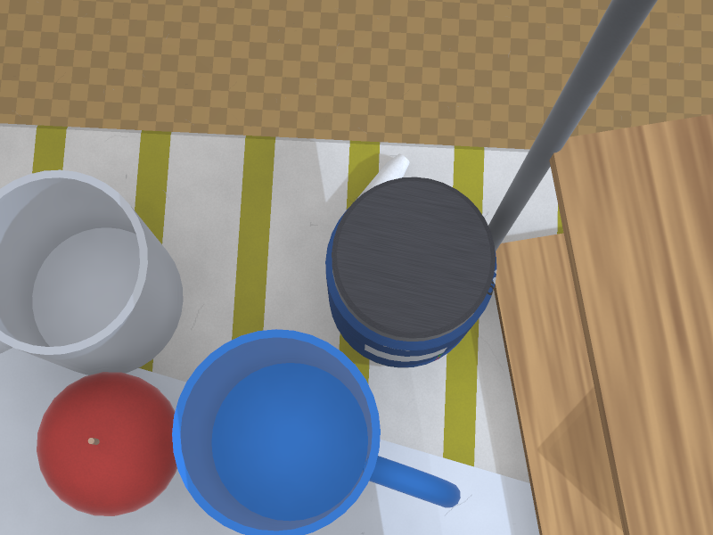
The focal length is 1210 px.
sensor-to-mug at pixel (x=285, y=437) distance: 53.7cm.
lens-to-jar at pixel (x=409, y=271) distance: 45.2cm.
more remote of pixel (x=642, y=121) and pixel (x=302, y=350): Pixel (x=642, y=121).
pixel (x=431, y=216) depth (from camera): 45.6cm.
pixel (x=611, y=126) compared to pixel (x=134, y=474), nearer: Pixel (x=134, y=474).
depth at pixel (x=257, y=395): 54.0cm.
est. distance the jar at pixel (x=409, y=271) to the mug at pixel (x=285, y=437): 12.4cm.
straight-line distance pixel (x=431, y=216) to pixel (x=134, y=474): 16.0cm.
